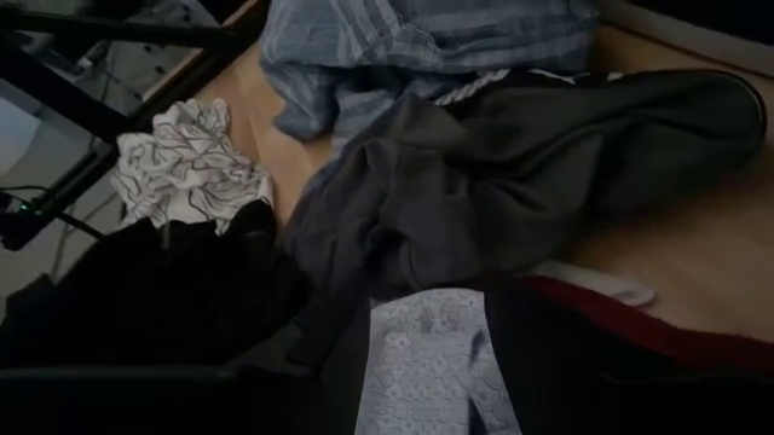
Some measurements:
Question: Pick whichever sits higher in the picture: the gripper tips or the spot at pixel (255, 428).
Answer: The gripper tips.

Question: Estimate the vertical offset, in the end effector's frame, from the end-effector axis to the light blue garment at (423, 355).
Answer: Down 0.056 m.

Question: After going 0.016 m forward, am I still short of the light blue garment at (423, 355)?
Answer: Yep.

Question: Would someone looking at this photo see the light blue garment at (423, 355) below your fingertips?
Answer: Yep.

